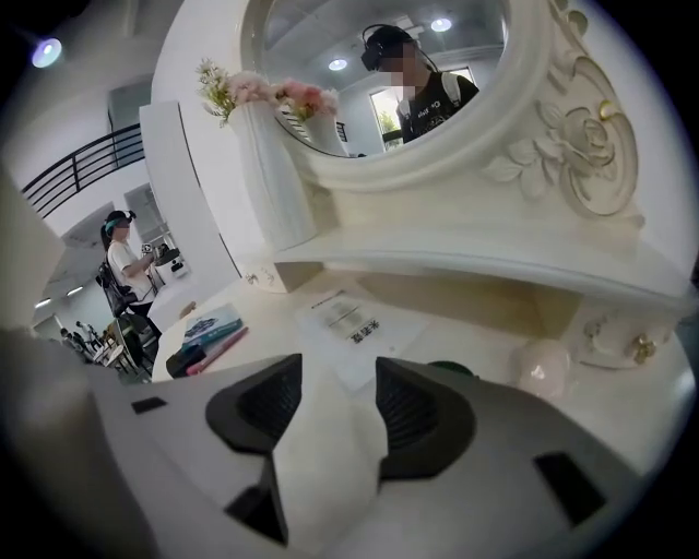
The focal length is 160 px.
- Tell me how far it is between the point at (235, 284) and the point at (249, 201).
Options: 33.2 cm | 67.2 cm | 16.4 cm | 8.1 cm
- 33.2 cm
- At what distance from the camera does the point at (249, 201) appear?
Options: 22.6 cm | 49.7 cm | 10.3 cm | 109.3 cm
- 22.6 cm
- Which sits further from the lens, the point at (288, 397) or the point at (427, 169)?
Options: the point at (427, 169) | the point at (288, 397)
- the point at (427, 169)
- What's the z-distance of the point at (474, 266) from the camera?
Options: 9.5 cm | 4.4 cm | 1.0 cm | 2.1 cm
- 9.5 cm
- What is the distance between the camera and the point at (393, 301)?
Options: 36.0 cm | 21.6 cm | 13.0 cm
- 21.6 cm
